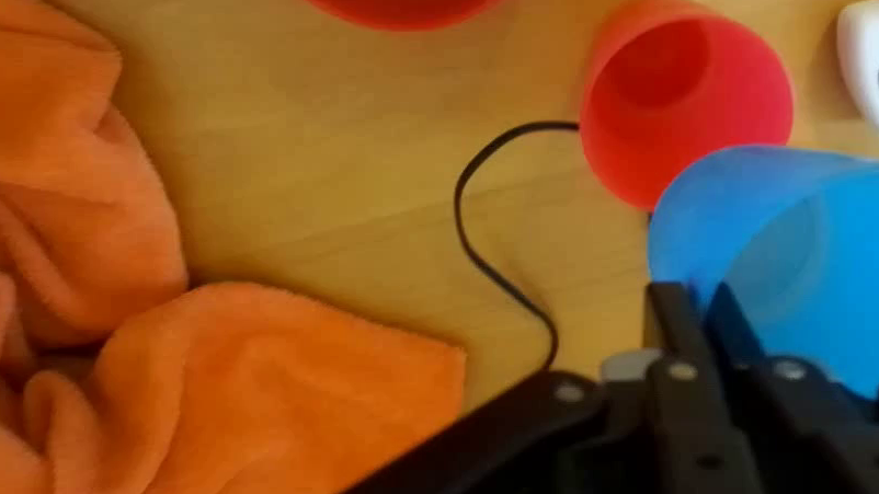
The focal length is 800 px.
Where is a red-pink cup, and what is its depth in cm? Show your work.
Position in the image: (685, 104)
Opposite edges: (581, 138), (766, 43)
Span in the image = √((766 - 581)² + (138 - 43)²) = 208 px
True span ≈ 8.5 cm
Depth = focal length · true span / span in the image = 800 · 8.5 / 208 = 32.7 cm
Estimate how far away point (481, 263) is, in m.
0.411
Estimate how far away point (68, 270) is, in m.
0.379
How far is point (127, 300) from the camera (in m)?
0.390
